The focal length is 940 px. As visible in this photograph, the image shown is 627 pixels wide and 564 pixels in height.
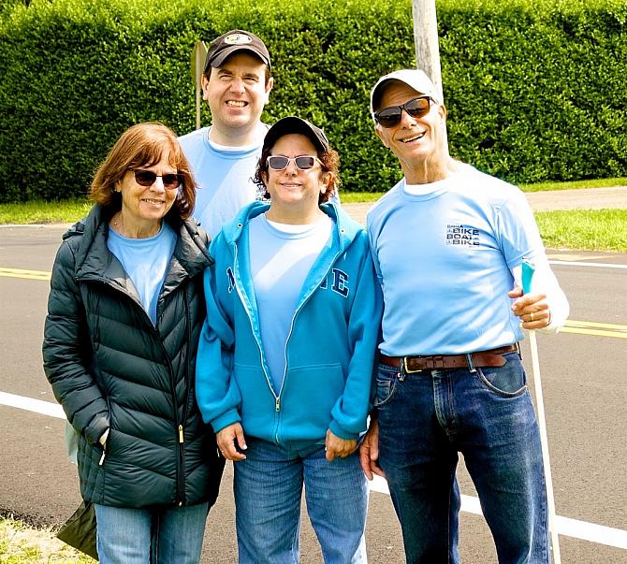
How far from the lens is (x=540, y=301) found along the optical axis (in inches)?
106

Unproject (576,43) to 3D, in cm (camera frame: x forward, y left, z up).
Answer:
(2092, -586, 531)

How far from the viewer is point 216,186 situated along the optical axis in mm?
3625

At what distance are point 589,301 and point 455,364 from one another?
7.14 m

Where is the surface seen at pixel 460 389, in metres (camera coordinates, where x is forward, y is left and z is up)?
(2.80, -0.44, -0.32)

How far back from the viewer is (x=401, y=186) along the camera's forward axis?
9.82 feet

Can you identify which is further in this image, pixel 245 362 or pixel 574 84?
pixel 574 84

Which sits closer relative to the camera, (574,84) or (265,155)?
(265,155)

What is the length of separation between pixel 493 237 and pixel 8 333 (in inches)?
271

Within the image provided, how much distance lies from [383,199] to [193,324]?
2.44ft

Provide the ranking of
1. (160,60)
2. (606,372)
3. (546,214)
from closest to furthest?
(606,372) < (546,214) < (160,60)

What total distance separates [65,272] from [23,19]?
19.2 metres

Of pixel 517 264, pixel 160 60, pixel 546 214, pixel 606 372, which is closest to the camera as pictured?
pixel 517 264

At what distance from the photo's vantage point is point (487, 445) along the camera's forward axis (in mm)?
2824

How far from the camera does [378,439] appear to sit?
3.03m

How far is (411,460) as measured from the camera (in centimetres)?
291

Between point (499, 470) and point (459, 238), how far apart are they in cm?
71

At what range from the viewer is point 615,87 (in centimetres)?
2116

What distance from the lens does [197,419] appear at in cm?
309

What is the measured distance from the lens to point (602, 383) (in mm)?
6668

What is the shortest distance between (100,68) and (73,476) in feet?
52.2

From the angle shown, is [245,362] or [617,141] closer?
[245,362]

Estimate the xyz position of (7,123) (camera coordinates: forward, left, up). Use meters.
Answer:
(20.86, 6.80, 3.51)
